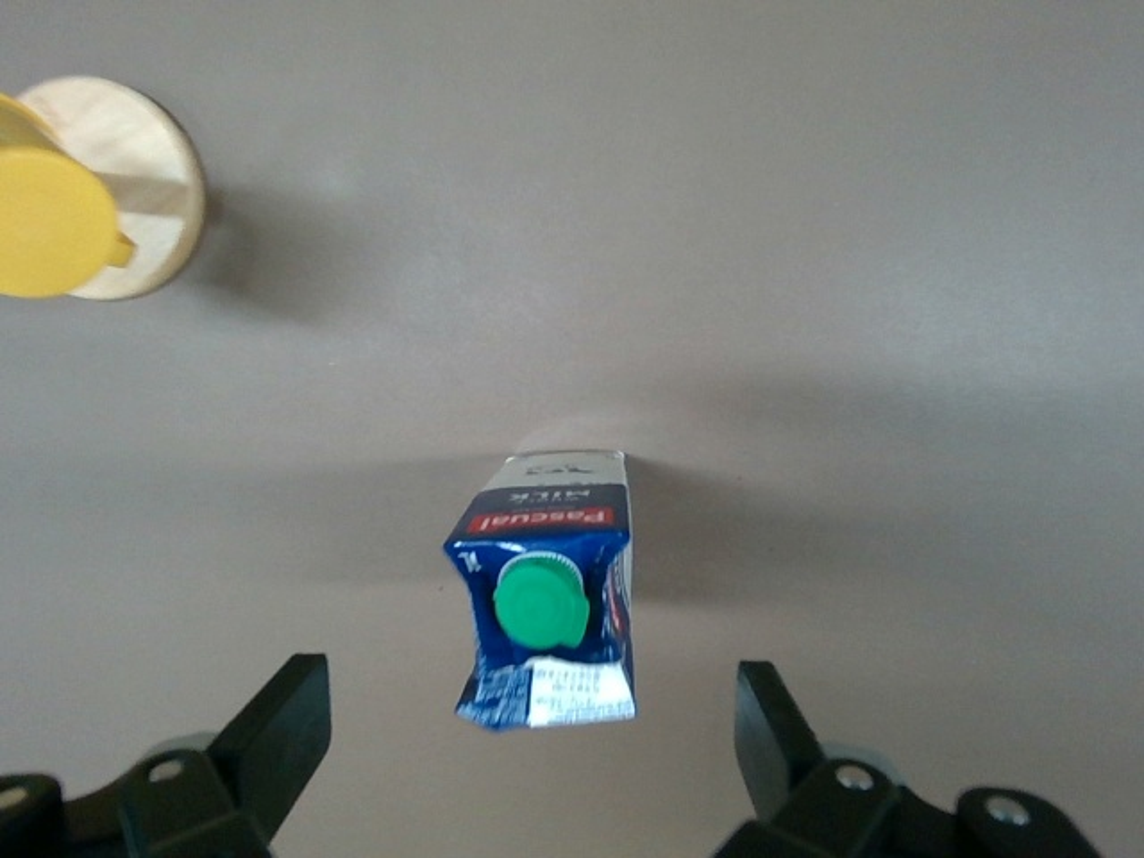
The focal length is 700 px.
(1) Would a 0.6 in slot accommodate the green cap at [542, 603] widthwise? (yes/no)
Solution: no
